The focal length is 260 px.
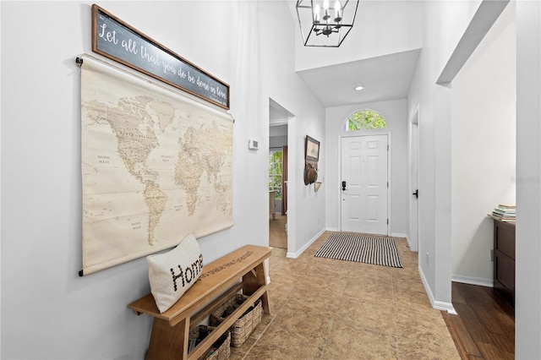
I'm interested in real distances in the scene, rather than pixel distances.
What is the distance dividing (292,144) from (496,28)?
2.40 metres

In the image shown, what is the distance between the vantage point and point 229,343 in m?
1.70

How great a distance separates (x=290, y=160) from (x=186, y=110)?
222 cm

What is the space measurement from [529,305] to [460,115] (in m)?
2.42

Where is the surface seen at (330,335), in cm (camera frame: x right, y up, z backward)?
(45, -116, -190)

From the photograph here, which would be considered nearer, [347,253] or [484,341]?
[484,341]

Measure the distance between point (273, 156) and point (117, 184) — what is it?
7.08 meters

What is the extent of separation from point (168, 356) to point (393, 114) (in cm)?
520

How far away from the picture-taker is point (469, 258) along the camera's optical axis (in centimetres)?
278

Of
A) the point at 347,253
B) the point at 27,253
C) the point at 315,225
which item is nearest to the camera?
the point at 27,253

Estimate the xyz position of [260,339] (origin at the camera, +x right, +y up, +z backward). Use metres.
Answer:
(-0.07, -1.16, -1.86)

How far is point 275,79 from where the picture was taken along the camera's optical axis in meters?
3.03

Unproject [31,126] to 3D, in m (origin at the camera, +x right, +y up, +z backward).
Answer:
(-0.87, 0.20, -0.94)

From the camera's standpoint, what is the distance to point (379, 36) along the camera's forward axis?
321 centimetres

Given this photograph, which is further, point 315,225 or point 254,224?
point 315,225

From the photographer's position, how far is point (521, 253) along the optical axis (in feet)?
3.37

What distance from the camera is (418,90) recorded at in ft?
10.8

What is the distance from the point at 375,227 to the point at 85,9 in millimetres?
5273

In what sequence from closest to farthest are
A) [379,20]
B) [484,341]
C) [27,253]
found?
[27,253], [484,341], [379,20]

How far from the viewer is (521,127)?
102 cm

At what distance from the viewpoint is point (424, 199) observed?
2740 mm

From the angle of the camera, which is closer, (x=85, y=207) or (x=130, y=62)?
(x=85, y=207)

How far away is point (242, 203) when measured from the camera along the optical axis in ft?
7.70
